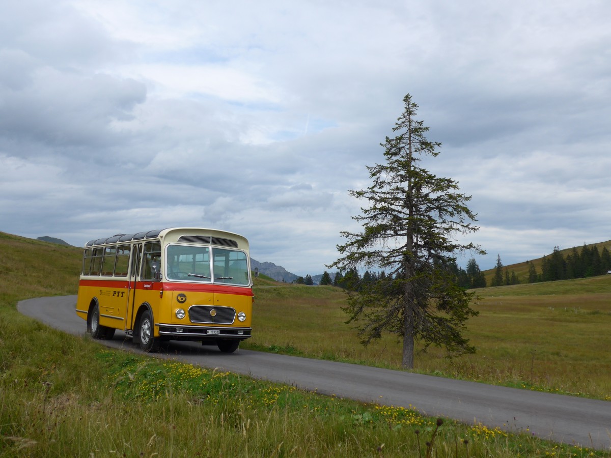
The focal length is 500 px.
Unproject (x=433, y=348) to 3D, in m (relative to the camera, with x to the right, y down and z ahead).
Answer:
(8.54, 7.97, 33.69)

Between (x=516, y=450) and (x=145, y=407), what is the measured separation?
4.35 meters

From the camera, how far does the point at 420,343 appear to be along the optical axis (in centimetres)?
3297

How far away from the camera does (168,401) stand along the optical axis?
6574mm

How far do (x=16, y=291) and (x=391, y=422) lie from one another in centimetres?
4320

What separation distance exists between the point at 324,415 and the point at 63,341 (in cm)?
1024

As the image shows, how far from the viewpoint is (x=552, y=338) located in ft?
128

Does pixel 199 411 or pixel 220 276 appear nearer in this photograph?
pixel 199 411

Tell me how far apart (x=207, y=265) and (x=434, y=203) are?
10.8 meters

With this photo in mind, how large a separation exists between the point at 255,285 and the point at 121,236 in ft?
202

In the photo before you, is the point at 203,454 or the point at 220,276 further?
the point at 220,276

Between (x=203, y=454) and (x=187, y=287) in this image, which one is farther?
(x=187, y=287)

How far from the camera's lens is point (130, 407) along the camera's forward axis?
20.5 feet

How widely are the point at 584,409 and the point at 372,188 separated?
45.7 feet

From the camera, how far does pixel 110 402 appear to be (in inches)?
251

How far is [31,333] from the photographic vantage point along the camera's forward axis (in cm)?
1490

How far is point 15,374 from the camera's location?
9898mm

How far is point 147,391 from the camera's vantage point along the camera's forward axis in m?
8.70

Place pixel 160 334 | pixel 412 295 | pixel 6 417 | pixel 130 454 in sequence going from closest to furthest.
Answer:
pixel 130 454 < pixel 6 417 < pixel 160 334 < pixel 412 295

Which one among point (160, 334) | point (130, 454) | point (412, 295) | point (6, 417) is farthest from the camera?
point (412, 295)

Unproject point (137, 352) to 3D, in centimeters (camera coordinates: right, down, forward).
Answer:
(-456, 336, 1372)

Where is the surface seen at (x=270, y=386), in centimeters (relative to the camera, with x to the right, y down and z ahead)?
(-61, 269, 863)

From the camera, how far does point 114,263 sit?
16469 millimetres
